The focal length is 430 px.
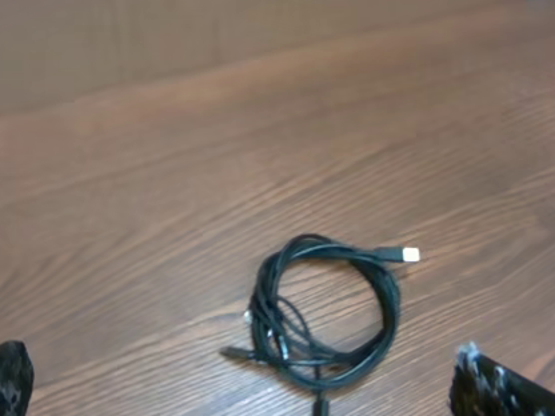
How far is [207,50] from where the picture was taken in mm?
632

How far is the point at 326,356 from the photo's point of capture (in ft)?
1.199

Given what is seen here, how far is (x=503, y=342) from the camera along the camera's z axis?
0.402 metres

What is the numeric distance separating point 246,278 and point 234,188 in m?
0.118

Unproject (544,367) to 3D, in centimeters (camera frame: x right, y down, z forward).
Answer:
(23.3, 13.9, 39.0)

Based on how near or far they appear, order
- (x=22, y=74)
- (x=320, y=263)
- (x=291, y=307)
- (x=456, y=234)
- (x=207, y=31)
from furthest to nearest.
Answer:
(x=207, y=31)
(x=22, y=74)
(x=456, y=234)
(x=320, y=263)
(x=291, y=307)

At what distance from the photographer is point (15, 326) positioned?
0.358 meters

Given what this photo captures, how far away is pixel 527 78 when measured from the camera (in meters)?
0.706

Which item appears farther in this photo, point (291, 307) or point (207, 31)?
point (207, 31)

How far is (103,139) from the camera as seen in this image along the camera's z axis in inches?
20.58

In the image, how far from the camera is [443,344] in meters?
0.393

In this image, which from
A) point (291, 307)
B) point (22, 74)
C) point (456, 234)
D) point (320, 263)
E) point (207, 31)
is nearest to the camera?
point (291, 307)

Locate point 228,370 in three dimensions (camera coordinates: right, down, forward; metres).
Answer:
(-0.041, 0.135, 0.356)

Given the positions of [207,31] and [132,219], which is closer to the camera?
[132,219]

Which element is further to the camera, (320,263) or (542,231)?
(542,231)

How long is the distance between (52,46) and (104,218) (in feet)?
0.795

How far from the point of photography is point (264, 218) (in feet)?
1.532

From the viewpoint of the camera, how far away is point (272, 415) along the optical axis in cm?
33.7

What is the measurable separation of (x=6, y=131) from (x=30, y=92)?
2.46 inches

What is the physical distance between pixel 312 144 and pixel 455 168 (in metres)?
0.177

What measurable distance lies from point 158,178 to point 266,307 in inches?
8.33

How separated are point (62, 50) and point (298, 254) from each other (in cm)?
39.2

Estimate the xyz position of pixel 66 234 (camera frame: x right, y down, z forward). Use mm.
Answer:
(-215, 26, 425)
